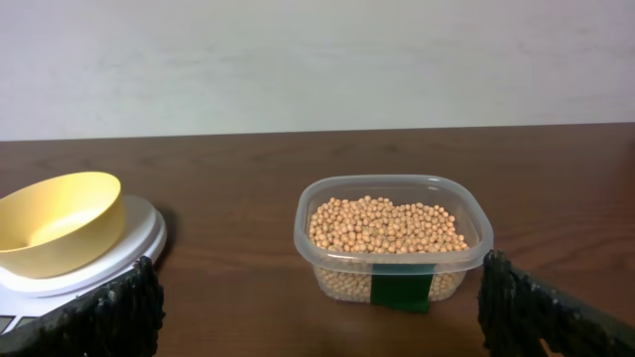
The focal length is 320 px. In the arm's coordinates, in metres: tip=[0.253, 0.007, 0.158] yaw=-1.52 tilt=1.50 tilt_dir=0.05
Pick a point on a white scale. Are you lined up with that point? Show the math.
White scale: pixel (32, 297)
Where the gripper would land, going straight down: below the image
Gap right in the image ≈ -0.253 m
Gap up in the image ≈ 0.123 m
Image right, in the arm's axes = (cos(yaw), sin(yaw)) = (cos(-1.52), sin(-1.52)) = (0.051, -0.999)
Image up, in the arm's axes = (-sin(yaw), cos(yaw)) = (0.999, 0.051)
Move = gap right · image right + gap up · image up = -0.253 · (0.051, -0.999) + 0.123 · (0.999, 0.051) = (0.110, 0.259) m
Target = tip + move = (0.253, 0.007) + (0.110, 0.259) = (0.363, 0.266) m
Length of the move = √(0.110² + 0.259²) = 0.281 m
Lined up (within 0.02 m)? 0.281 ≥ 0.02, so no
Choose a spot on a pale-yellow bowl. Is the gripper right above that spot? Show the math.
Pale-yellow bowl: pixel (63, 218)
Where the gripper would land, going straight down: below the image
Gap right in the image ≈ -0.273 m
Gap up in the image ≈ 0.204 m
Image right, in the arm's axes = (cos(yaw), sin(yaw)) = (cos(-1.52), sin(-1.52)) = (0.051, -0.999)
Image up, in the arm's axes = (-sin(yaw), cos(yaw)) = (0.999, 0.051)
Move = gap right · image right + gap up · image up = -0.273 · (0.051, -0.999) + 0.204 · (0.999, 0.051) = (0.190, 0.283) m
Target = tip + move = (0.253, 0.007) + (0.190, 0.283) = (0.443, 0.290) m
Length of the move = √(0.190² + 0.283²) = 0.341 m
Lined up (within 0.02 m)? 0.341 ≥ 0.02, so no
